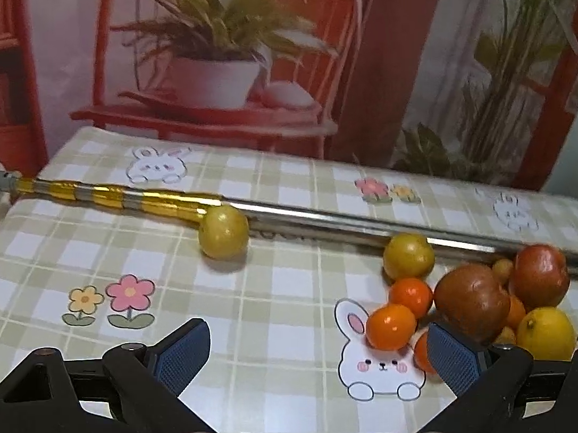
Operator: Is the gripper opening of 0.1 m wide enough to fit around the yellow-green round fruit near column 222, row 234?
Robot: Yes
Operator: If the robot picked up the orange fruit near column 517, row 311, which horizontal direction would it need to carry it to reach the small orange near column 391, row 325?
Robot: Left
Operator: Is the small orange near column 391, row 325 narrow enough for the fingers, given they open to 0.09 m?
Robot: Yes
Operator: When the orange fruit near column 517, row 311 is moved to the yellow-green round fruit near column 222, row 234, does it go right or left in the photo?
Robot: Left
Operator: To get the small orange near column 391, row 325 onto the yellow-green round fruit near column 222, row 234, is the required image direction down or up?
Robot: Up
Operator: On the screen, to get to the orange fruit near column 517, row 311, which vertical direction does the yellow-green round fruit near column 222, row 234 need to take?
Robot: Down
